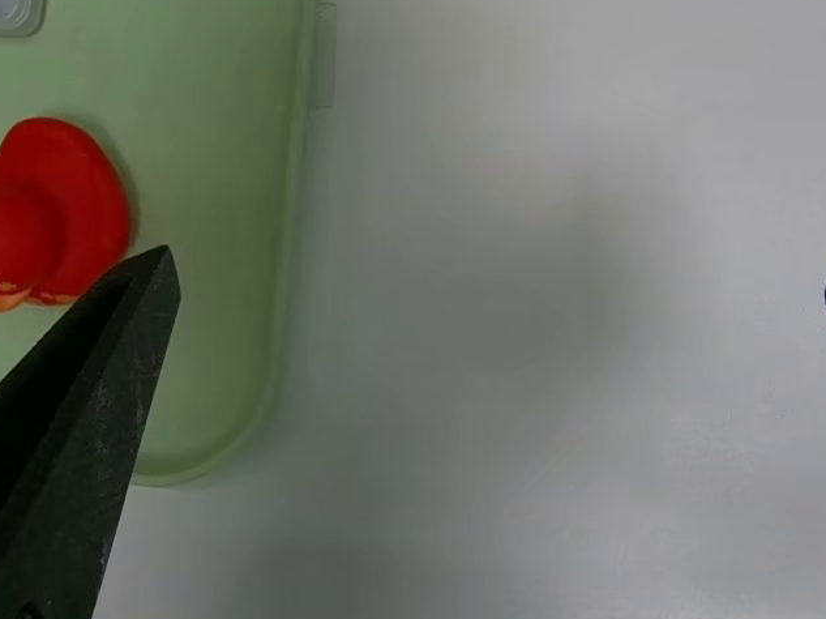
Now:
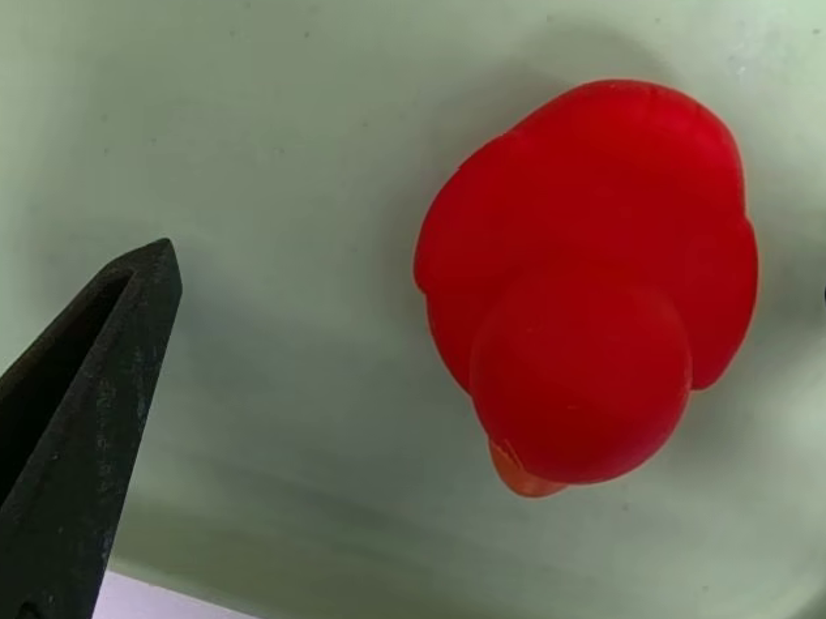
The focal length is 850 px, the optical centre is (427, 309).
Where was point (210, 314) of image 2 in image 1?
out of view
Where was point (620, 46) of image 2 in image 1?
[70, 118]
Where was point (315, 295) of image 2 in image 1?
out of view
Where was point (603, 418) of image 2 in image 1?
out of view
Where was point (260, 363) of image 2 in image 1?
out of view
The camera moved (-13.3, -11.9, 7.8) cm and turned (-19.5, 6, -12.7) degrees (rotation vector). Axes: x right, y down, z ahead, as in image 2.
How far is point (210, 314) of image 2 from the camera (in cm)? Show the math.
In image 1: out of view, so can't triangulate
Depth ≈ 13.7 cm
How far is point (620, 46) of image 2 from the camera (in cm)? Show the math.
In image 1: (70, 118)
Lens distortion: small
Without the rotation = (70, 118) rotated by (19.5, -6, 12.7) degrees = (-15, -356)
Disparity in x = -15 - 620 = -635 px
Pixels from centre = -15 - 427 = -442 px
Depth = (focal length * move right - pixels from centre * move ahead) / disparity = (850 * (-13.3) - (-442) * 7.8) / (-635) = (-11305 - (-3447.6)) / (-635) = -7857.4 / (-635) = 12.4 cm
